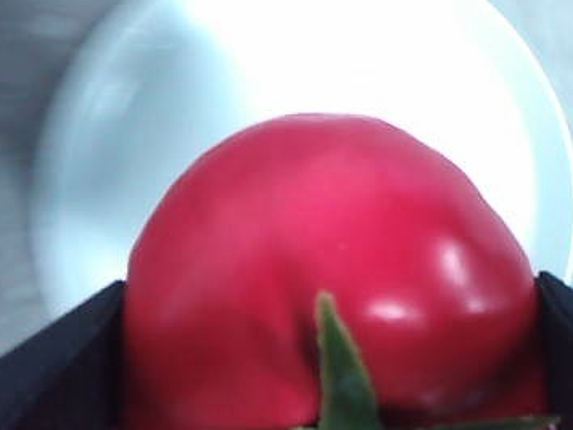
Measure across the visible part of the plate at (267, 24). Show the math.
Real size ≈ 19.0 cm
Edge pixels: (44, 132), (556, 96)
Size in the image = √((556 - 44)² + (132 - 96)²) = 513 px
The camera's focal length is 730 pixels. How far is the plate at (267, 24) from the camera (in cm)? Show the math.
Distance from the camera = focal length × real size / size in the image = 730 × 19.0 / 513 = 27.0 cm
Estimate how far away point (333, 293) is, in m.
0.108
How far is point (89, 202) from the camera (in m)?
0.245
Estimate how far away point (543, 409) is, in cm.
11.5
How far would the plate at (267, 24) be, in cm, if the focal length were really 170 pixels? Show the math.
Distance from the camera = focal length × real size / size in the image = 170 × 19.0 / 513 = 6.3 cm
